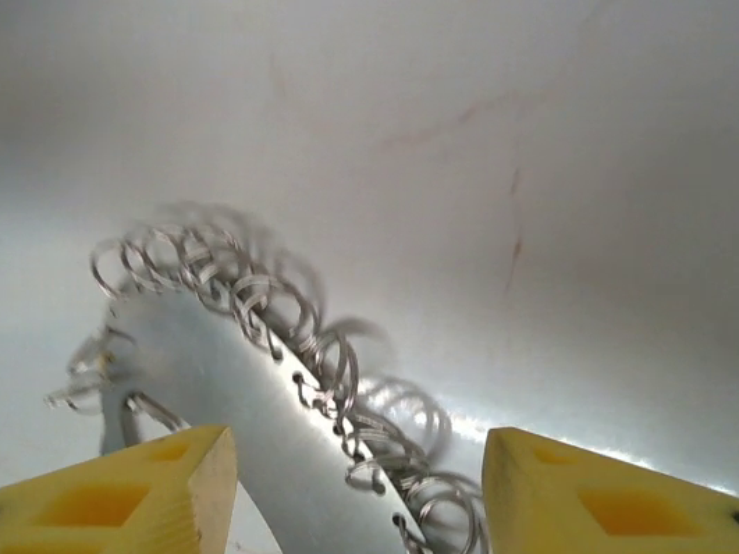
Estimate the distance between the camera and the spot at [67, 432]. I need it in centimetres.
~23.4 cm.
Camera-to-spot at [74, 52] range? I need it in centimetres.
~19.8 cm.
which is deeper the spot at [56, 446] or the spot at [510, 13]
The spot at [56, 446].
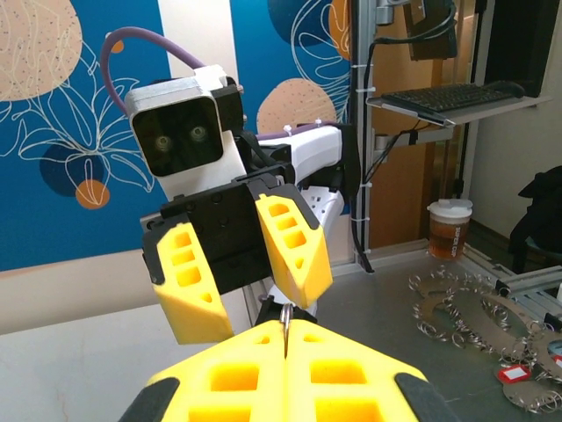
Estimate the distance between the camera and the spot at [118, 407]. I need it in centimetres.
~52.5 cm.
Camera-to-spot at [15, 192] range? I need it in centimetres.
~64.5 cm.
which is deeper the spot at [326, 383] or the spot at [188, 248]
The spot at [188, 248].
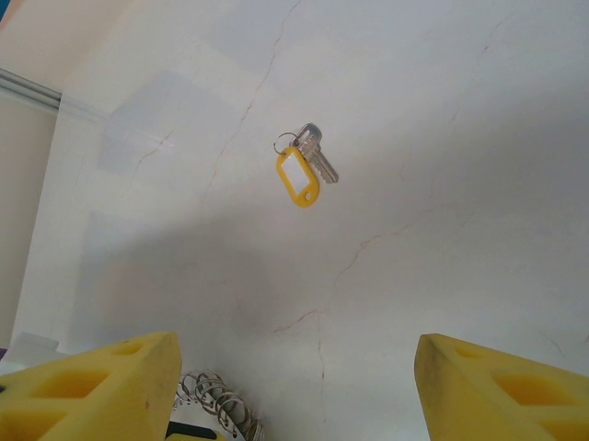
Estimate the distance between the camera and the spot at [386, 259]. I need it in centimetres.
~19.1 cm.
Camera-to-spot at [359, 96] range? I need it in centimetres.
~22.7 cm.
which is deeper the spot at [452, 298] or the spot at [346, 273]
The spot at [346, 273].
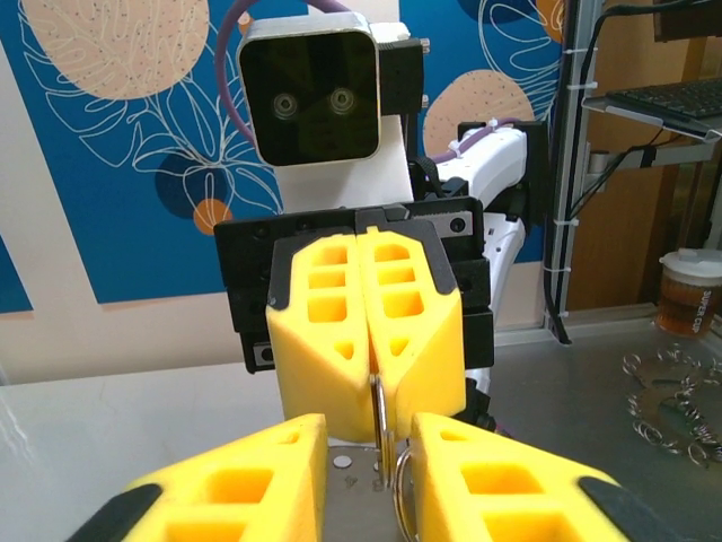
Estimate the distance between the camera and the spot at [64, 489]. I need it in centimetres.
~56.3 cm.
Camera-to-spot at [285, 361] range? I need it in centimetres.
~10.9 cm.
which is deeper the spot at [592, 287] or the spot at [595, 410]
The spot at [592, 287].
